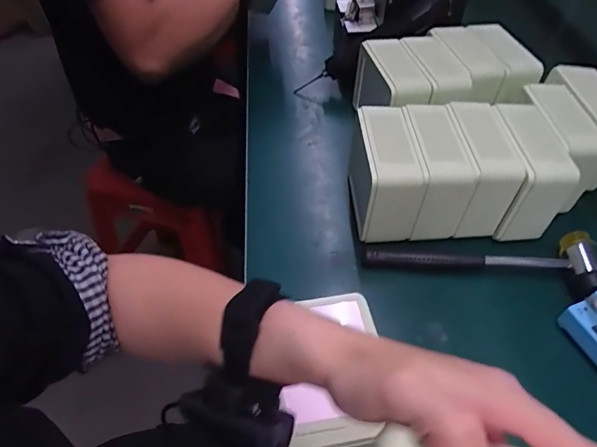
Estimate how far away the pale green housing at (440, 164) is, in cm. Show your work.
Edges: (441, 105), (445, 238)
Actual span: about 16.0 cm
Span in the image = sqrt((445 - 441)^2 + (238 - 105)^2) = 133 px
Focal length: about 420 px
Depth = focal length * actual span / span in the image = 420 * 16.0 / 133 = 50.5 cm
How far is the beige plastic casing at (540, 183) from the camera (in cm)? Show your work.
Edges: (532, 105), (529, 240)
Actual span: about 16.2 cm
Span in the image = sqrt((532 - 529)^2 + (240 - 105)^2) = 135 px
Depth = focal length * actual span / span in the image = 420 * 16.2 / 135 = 50.4 cm
